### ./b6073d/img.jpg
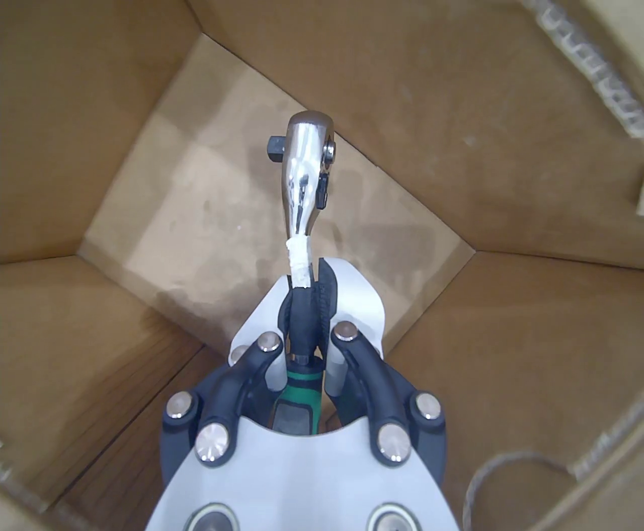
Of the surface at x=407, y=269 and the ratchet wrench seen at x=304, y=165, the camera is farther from the surface at x=407, y=269.
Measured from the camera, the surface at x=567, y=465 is 83 millimeters away.
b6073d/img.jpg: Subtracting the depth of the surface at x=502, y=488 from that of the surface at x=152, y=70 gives 62 millimeters.
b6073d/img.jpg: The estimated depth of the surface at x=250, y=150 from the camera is 197 millimeters.
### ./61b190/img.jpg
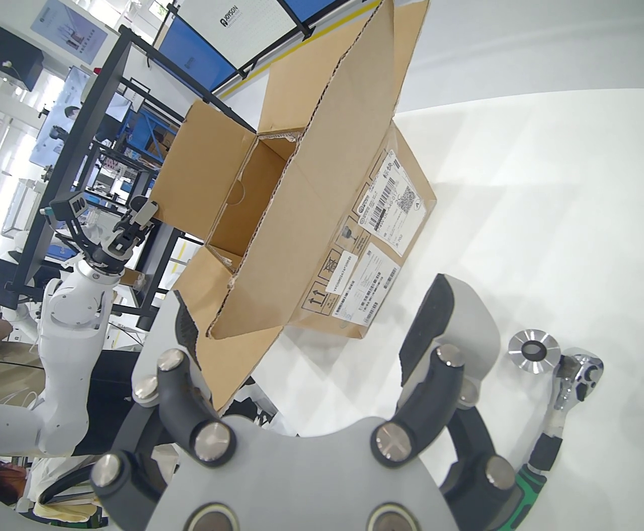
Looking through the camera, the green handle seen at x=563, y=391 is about 197 millimeters away.
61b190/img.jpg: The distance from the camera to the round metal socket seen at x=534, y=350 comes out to 202 millimeters.
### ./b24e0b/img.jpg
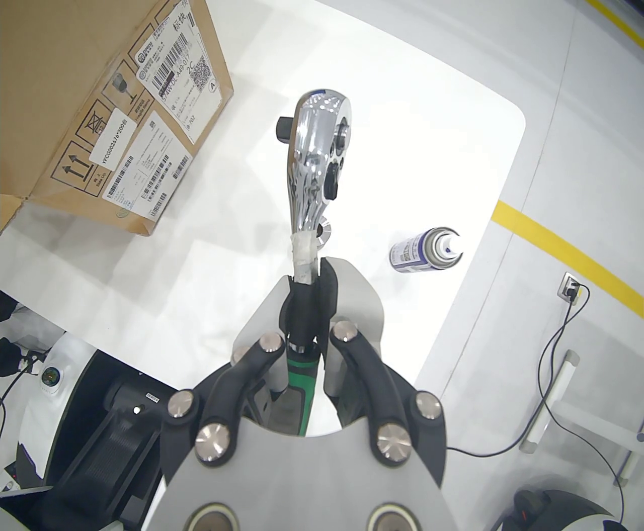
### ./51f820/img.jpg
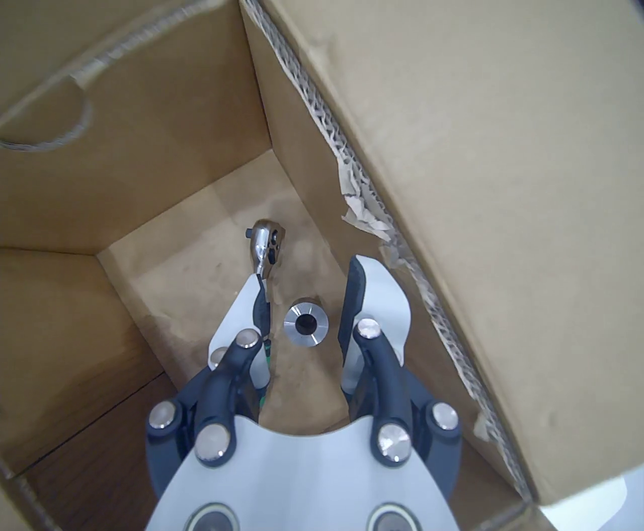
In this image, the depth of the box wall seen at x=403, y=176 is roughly 97 millimeters.
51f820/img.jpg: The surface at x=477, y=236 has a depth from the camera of 96 millimeters.
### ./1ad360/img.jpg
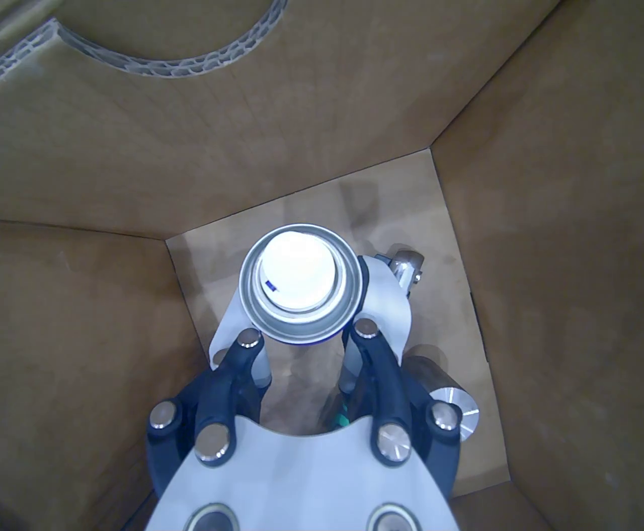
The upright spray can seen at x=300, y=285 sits 87 millimeters from the camera.
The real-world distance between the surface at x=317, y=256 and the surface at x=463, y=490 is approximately 257 millimeters.
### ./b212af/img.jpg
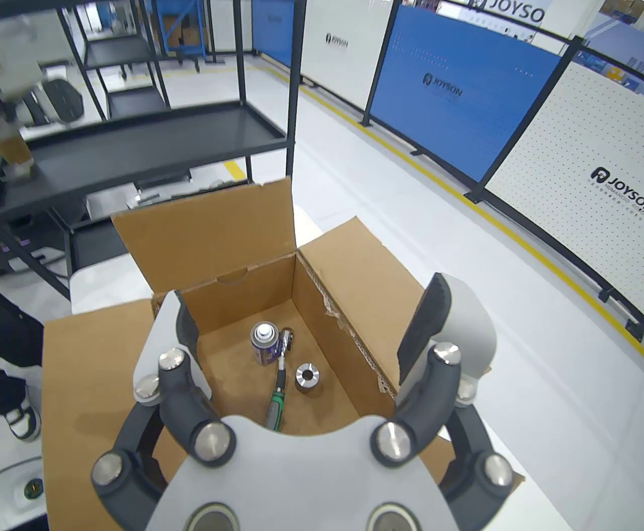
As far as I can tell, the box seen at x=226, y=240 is 348 millimeters from the camera.
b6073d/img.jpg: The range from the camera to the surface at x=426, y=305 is 221 millimeters.
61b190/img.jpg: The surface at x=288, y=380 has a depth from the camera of 445 millimeters.
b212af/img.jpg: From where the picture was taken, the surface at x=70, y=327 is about 281 millimeters away.
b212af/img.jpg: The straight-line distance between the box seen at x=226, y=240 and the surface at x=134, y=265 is 340 millimeters.
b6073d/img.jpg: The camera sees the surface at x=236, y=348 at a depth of 87 millimeters.
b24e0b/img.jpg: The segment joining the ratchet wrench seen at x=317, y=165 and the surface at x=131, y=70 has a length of 210 millimeters.
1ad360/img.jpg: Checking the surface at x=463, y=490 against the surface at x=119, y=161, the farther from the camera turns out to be the surface at x=463, y=490.
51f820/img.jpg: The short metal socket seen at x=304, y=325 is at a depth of 215 millimeters.
